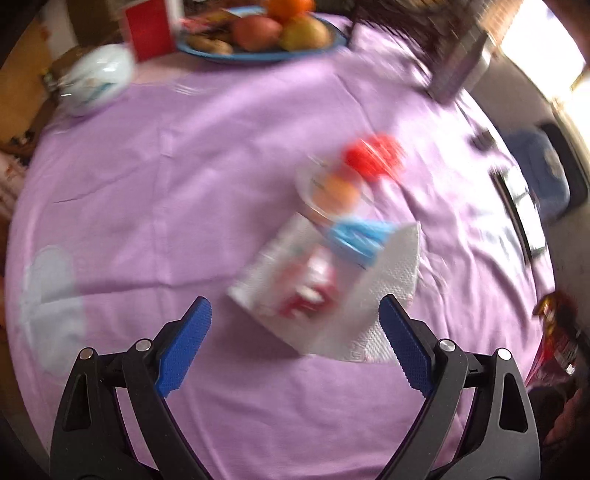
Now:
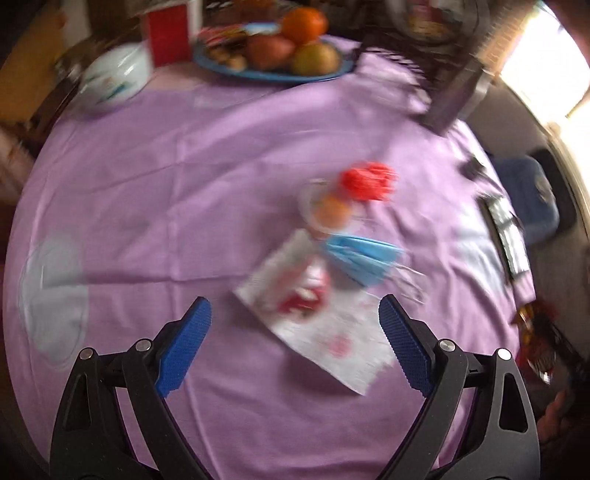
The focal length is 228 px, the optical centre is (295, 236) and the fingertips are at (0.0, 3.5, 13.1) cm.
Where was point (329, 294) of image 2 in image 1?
[337, 287]
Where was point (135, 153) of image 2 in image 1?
[119, 152]
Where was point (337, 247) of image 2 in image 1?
[343, 234]
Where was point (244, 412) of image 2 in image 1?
[251, 423]
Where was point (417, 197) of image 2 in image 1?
[429, 174]
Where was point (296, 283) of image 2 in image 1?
[299, 278]
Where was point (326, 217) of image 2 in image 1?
[329, 202]
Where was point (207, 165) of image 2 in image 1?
[195, 156]
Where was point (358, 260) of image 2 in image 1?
[368, 247]
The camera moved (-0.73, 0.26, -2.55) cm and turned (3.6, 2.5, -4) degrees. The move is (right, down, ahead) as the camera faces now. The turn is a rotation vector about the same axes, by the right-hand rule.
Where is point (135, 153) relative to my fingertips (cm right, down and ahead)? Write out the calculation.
Match in image 1: (119, 152)
Lens distortion: too large to triangulate
Estimated depth ≈ 21.3 cm
Right of the camera ≈ -19.6 cm
Down from the camera ≈ -10.1 cm
Offset = (right, down, depth) - fingertips = (-19.6, -10.1, 21.3) - (0.0, 3.5, 13.1) = (-19.6, -13.6, 8.2) cm
Would the fingertips close on that exact spot? no
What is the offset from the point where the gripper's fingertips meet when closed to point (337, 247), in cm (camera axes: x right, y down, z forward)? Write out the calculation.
Match in image 1: (343, 234)
Lens distortion: small
Corrected for the turn = (343, 234) rotated by (-3.6, -2.5, 4) degrees = (332, 251)
Disparity in x = 332 - 337 = -5 px, too small to triangulate
Estimated depth ≈ 18.6 cm
Right of the camera = (x - centre x) · depth / focal length = (337 - 295) · 18.6 / 228 = 3.4 cm
Down from the camera = (y - centre y) · depth / focal length = (247 - 236) · 18.6 / 228 = 0.9 cm
Offset = (right, down, depth) - fingertips = (3.4, 0.9, 18.6) - (0.0, 3.5, 13.1) = (3.4, -2.6, 5.5) cm
Would the fingertips close on that exact spot? no
